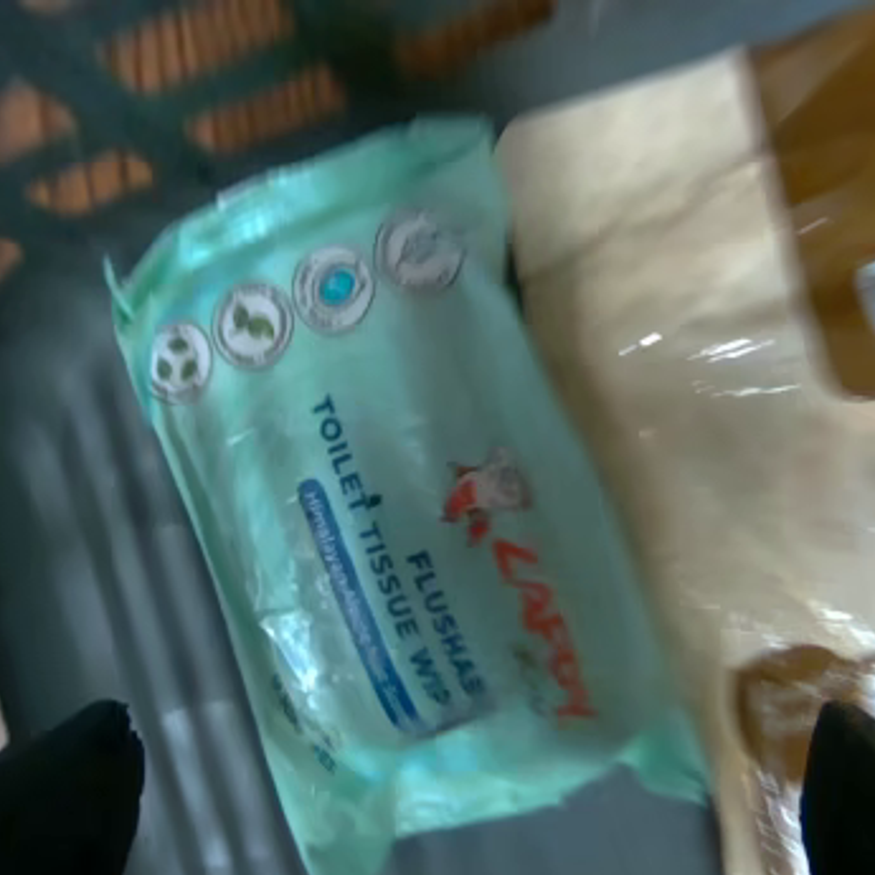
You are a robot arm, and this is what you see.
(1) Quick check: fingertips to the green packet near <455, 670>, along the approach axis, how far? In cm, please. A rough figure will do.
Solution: 3
